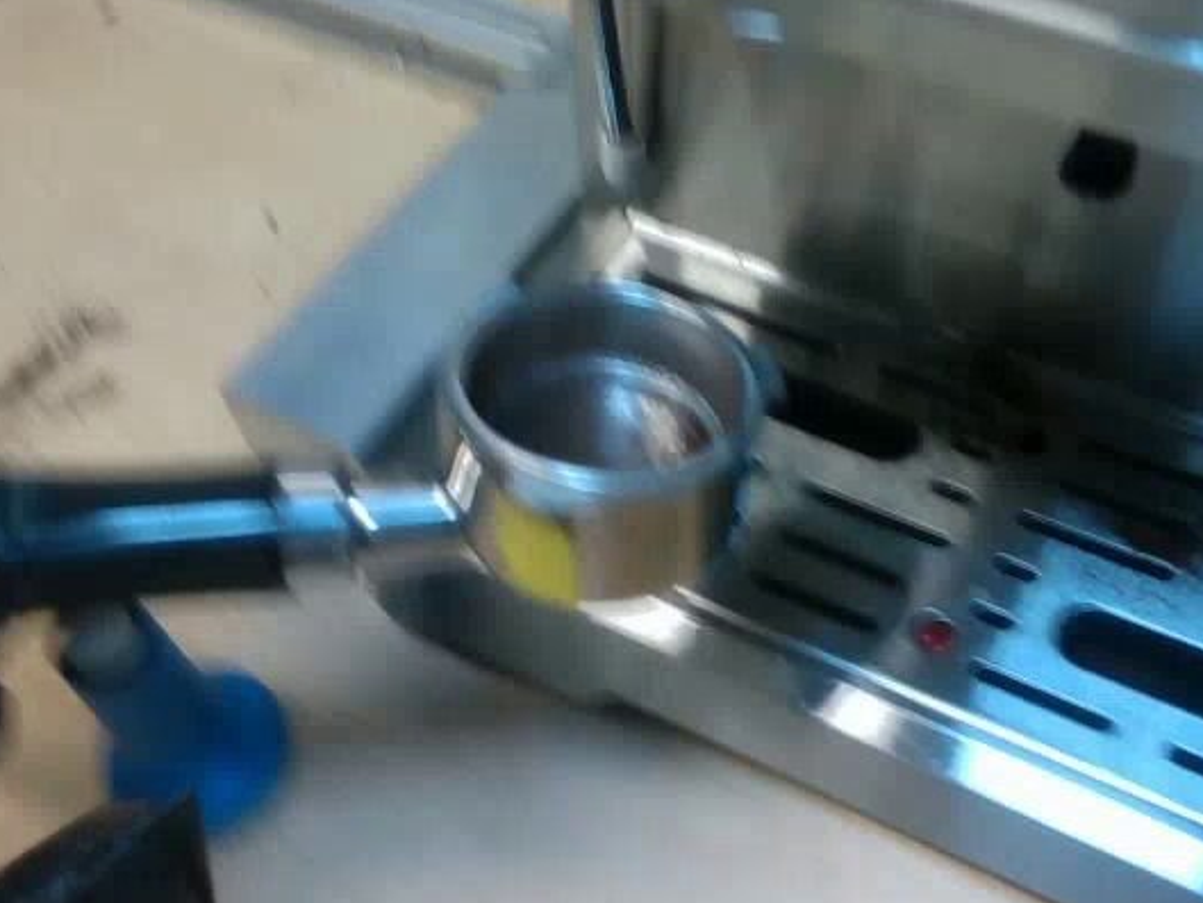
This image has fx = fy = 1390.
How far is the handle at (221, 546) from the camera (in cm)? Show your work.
Actual size: about 2.1 cm
Endpoints: (220, 475), (223, 591)
Size in the image = sqrt((223 - 220)^2 + (591 - 475)^2) = 116 px
Depth = focal length * actual size / size in the image = 1390 * 2.1 / 116 = 25.2 cm
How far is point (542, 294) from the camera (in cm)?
27.0
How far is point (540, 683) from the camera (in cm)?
41.0
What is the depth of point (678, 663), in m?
0.36
